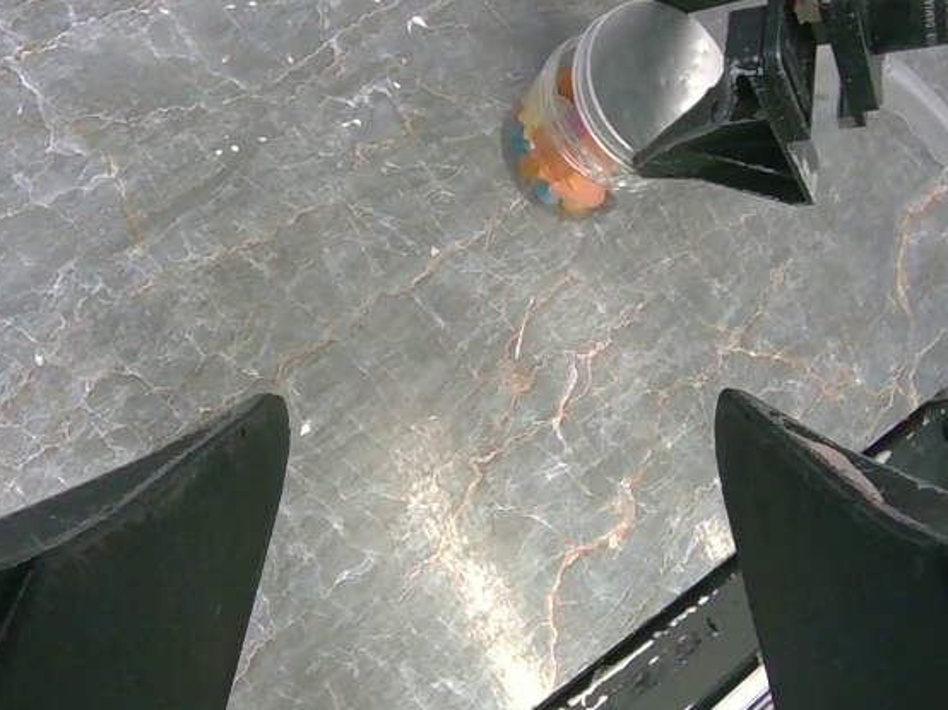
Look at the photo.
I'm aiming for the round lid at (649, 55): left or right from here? That's right.
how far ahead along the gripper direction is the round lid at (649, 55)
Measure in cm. 22.9 cm.
